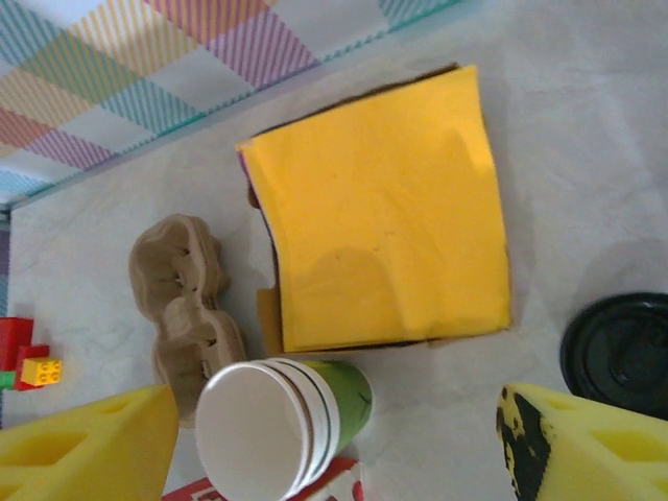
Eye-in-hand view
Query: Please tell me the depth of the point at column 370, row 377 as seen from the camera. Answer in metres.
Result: Roughly 0.373 m.
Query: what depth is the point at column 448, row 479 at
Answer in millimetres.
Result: Roughly 331 mm.
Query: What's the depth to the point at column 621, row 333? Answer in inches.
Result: Close to 10.3 in.
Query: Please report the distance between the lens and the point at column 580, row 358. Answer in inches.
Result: The point at column 580, row 358 sits about 10.5 in away.
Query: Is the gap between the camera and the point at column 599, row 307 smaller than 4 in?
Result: No.
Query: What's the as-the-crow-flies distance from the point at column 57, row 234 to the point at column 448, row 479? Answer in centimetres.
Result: Roughly 64.9 cm in a straight line.
